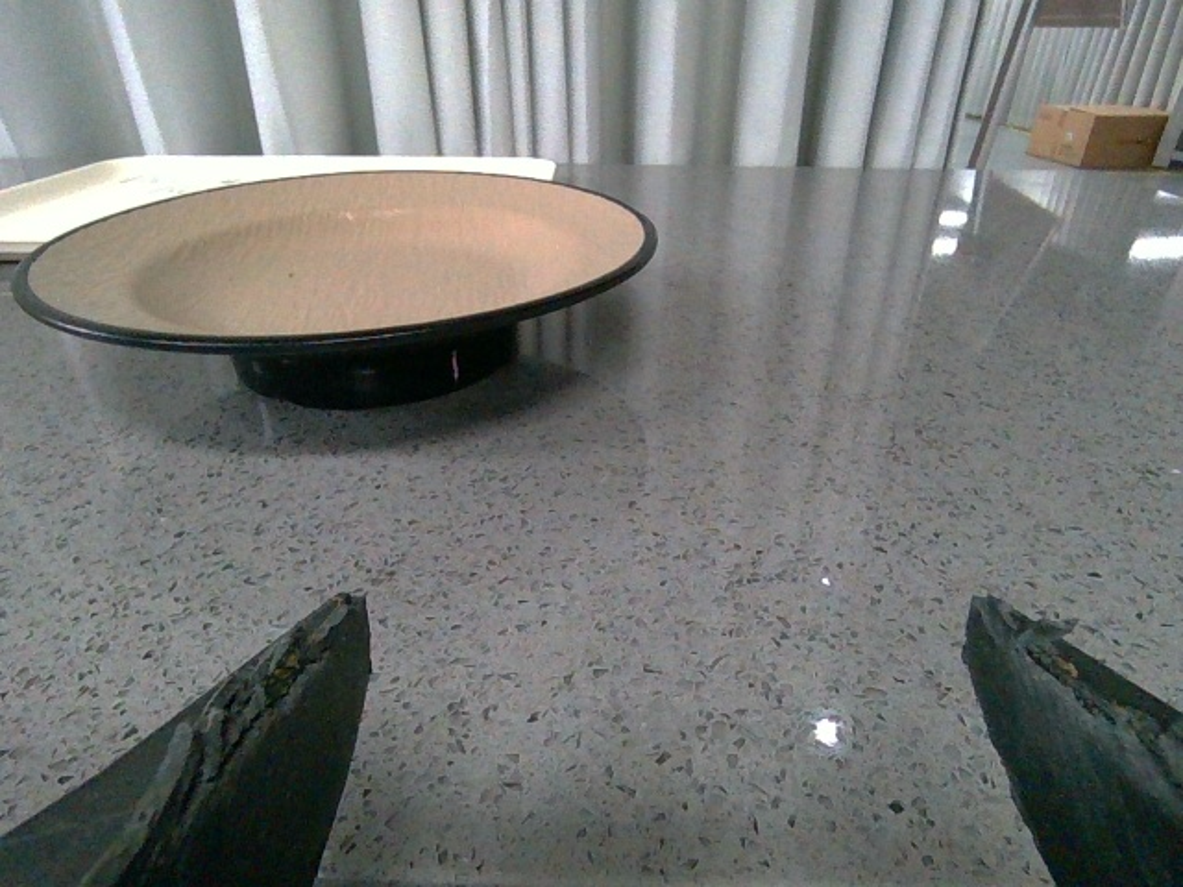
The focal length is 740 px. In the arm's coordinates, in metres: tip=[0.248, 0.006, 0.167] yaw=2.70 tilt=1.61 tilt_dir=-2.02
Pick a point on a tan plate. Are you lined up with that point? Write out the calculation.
Tan plate: pixel (339, 259)
Where the gripper would land if lowered vertically: (647, 832)
Error right in the image ~ -0.123 m
Error up in the image ~ 0.255 m
Image right, in the arm's axes = (cos(yaw), sin(yaw)) = (cos(2.70), sin(2.70)) = (-0.904, 0.427)
Image up, in the arm's axes = (-sin(yaw), cos(yaw)) = (-0.427, -0.904)
Move = error right * image right + error up * image up = -0.123 * (-0.904, 0.427) + 0.255 * (-0.427, -0.904) = (0.002, -0.283) m
Target = tip + move = (0.248, 0.006) + (0.002, -0.283) = (0.250, -0.277) m
Distance to move = sqrt(0.002**2 + (-0.283)**2) = 0.283 m
Lined up (within 0.02 m)? 0.283 >= 0.02, so no
